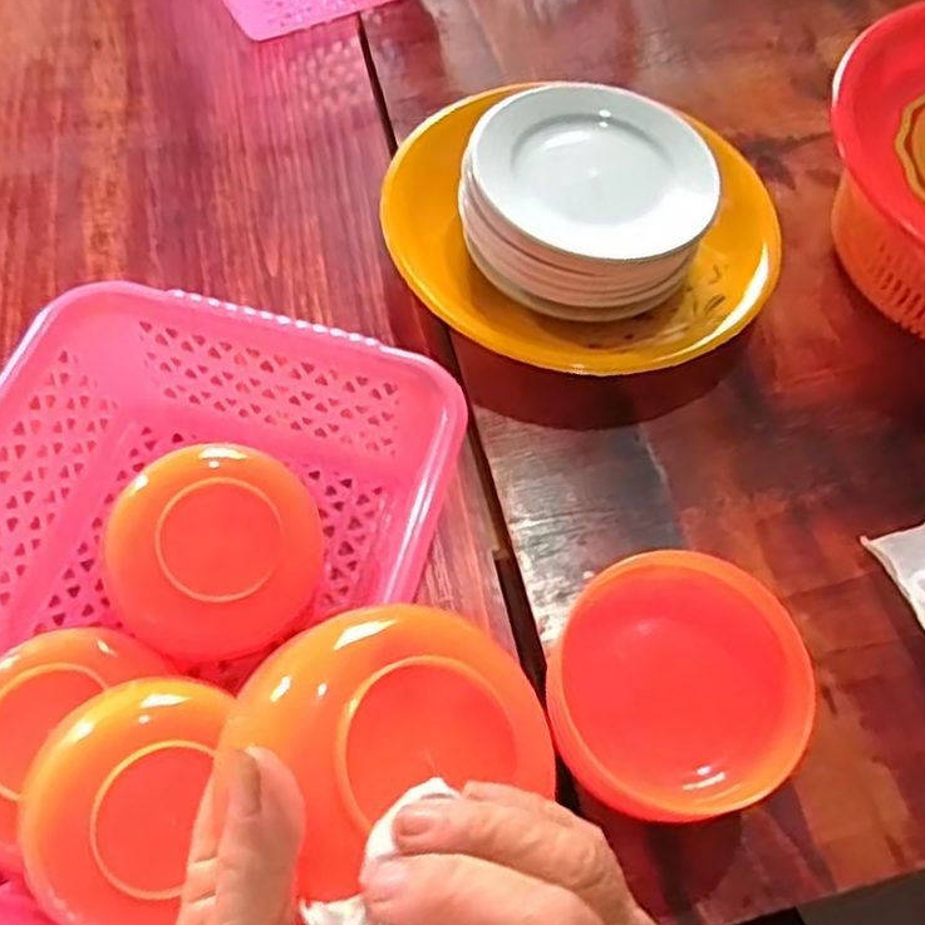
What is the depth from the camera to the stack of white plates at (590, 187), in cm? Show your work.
Edge pixels: (457, 197), (721, 197)
Real size across the view ≈ 16.4 cm
Size in pixels = 721 − 457 = 264 px
Focal length ≈ 880 px
Depth = focal length × real size / size in pixels = 880 × 16.4 / 264 = 54.7 cm
